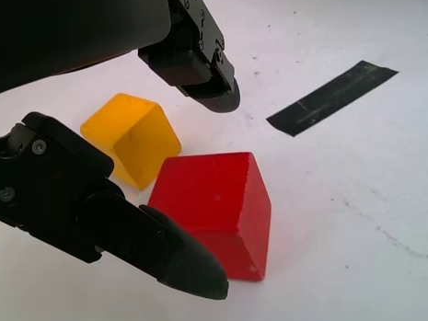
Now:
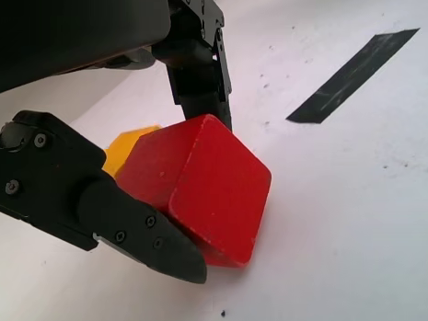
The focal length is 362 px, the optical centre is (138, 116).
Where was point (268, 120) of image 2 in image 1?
[252, 116]
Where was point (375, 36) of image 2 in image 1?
[361, 62]
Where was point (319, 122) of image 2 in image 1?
[293, 136]
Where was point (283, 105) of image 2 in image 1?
[268, 103]
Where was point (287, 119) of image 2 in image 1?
[267, 119]
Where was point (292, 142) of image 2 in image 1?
[267, 145]
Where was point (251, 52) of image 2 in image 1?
[249, 26]
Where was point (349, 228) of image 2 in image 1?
[293, 241]
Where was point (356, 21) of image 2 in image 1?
[351, 35]
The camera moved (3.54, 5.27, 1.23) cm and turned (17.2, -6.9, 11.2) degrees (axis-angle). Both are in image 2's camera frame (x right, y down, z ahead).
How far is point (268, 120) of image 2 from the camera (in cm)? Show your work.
Match in image 1: (252, 116)
Lens distortion: small
Without the rotation = (252, 116) rotated by (-17.2, 6.9, -11.2) degrees = (316, 201)
Parallax in y = 201 - 120 = 81 px
Pixels from centre = 201 - 116 = 85 px
Depth = (focal length * move down - pixels from centre * move ahead) / parallax = (362 * 5.27 - 85 * 1.23) / 81 = (1907.74 - 104.55) / 81 = 1803.19 / 81 = 22.3 cm
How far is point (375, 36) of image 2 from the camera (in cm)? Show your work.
Match in image 1: (361, 62)
Lens distortion: small
Without the rotation = (361, 62) rotated by (-17.2, 6.9, -11.2) degrees = (416, 121)
Parallax in y = 121 - 36 = 85 px
Pixels from centre = 121 - 116 = 5 px
Depth = (focal length * move down - pixels from centre * move ahead) / parallax = (362 * 5.27 - 5 * 1.23) / 85 = (1907.74 - 6.15) / 85 = 1901.59 / 85 = 22.4 cm
